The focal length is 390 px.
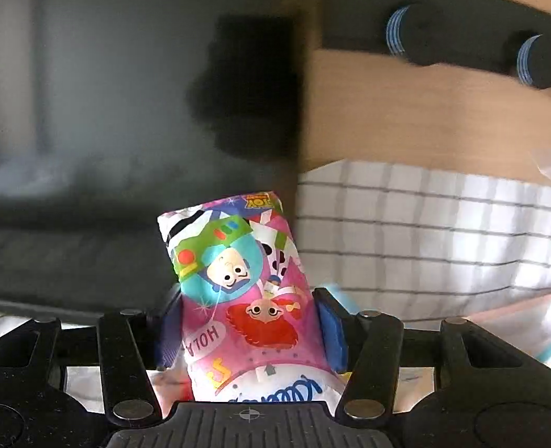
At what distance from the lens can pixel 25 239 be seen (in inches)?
10.71

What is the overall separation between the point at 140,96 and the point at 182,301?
0.527 ft

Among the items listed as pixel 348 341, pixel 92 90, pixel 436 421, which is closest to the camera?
pixel 436 421

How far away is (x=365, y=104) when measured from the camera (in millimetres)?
364

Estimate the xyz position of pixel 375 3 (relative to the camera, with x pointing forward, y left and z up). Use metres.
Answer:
(0.306, -0.094, 0.196)

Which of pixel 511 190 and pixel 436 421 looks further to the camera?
pixel 511 190

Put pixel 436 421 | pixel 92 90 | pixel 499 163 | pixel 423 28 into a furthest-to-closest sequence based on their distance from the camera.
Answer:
pixel 499 163
pixel 423 28
pixel 92 90
pixel 436 421

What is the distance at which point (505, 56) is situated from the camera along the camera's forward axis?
32.3cm

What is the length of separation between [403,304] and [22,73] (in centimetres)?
42.0

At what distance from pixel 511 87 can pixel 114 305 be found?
0.447 metres

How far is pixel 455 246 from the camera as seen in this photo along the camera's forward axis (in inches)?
16.90

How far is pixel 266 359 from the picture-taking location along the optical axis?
11.6 cm

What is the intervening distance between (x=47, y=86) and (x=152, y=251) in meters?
0.143

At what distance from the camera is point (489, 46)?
31.9cm

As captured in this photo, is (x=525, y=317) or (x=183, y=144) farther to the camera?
(x=525, y=317)

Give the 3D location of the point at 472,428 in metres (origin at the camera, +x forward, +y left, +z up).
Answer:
(0.056, -0.035, -0.036)

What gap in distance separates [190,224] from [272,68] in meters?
0.132

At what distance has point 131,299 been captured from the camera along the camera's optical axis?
303 millimetres

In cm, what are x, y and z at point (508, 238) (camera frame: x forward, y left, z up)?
(43.2, -29.3, -2.0)

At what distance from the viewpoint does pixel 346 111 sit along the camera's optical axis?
36.7 centimetres

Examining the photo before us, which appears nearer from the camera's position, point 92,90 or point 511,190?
point 92,90

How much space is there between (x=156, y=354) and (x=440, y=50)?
1.115ft

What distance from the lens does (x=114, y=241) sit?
0.911ft
